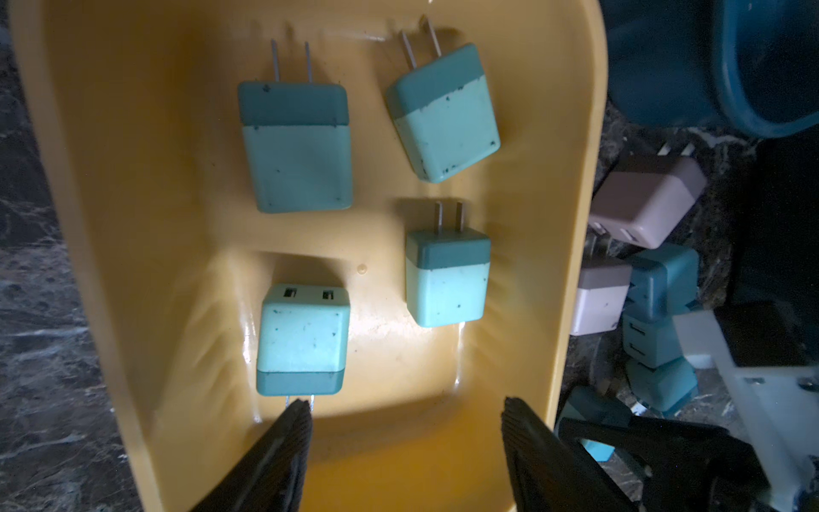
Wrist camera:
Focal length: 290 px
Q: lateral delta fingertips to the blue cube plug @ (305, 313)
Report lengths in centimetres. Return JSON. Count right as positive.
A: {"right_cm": -4.5}
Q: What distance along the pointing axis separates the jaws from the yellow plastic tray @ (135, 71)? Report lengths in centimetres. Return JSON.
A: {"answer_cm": 4.5}
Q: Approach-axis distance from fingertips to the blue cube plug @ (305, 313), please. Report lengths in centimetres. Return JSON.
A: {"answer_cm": 4.3}
